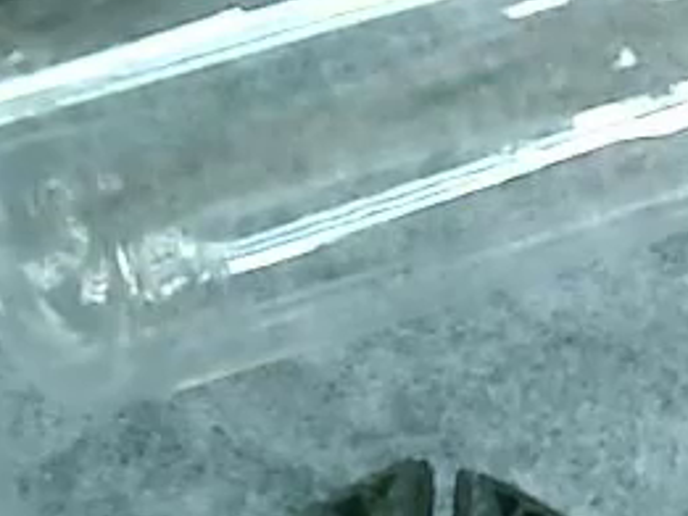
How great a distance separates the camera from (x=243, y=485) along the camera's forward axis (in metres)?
0.141

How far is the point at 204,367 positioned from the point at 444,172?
36 millimetres

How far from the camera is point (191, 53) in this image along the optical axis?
14.9cm

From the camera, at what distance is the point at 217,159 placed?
0.482 ft

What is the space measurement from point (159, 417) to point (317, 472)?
0.065 feet

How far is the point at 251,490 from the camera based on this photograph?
0.140 meters

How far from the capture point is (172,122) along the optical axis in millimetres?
148

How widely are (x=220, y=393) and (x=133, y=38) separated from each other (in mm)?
45

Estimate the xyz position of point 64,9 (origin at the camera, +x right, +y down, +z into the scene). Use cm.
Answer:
(-3.4, -3.0, 15.4)

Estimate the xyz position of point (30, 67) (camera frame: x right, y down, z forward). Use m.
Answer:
(-0.037, -0.023, 0.152)

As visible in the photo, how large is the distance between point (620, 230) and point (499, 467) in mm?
31

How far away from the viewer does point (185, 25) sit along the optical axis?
15.0 centimetres

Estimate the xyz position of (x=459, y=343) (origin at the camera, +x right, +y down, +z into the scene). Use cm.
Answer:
(1.3, 1.0, 13.8)

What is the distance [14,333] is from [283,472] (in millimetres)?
36

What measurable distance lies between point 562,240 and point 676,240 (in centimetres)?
1.3

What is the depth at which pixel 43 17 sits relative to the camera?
154 mm

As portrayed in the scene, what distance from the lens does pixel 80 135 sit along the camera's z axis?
0.151 metres

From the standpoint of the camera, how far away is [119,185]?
0.488 ft
